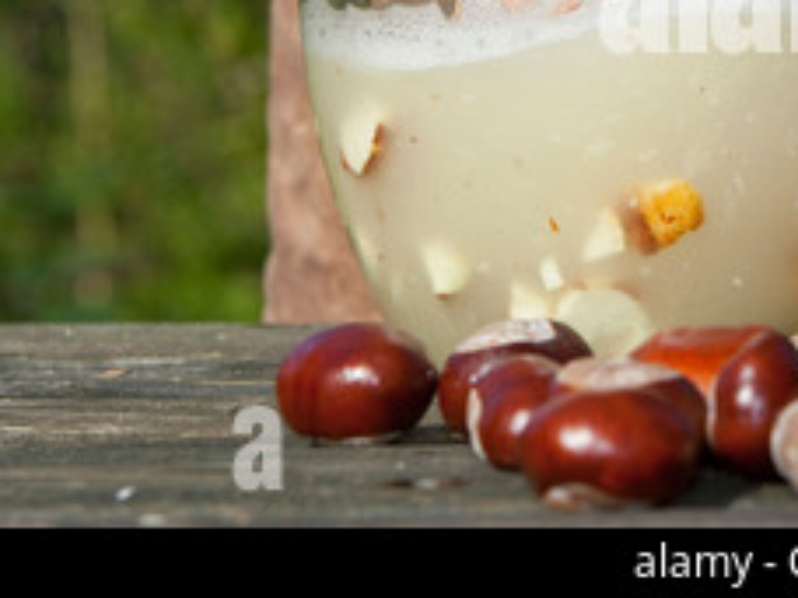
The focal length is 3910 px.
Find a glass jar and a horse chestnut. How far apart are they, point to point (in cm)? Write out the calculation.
Glass jar: pixel (638, 15), depth ≈ 88.9 cm
Horse chestnut: pixel (355, 382), depth ≈ 84.7 cm
Offset across the image ≈ 10.0 cm
Depth offset = 88.9 − 84.7 = 4.2 cm
Distance = √(offset across the image² + depth offset²) = √(10.0² + 4.2²) = 10.8 cm
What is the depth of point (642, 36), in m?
0.89
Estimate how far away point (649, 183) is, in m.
0.90
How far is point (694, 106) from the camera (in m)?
0.90
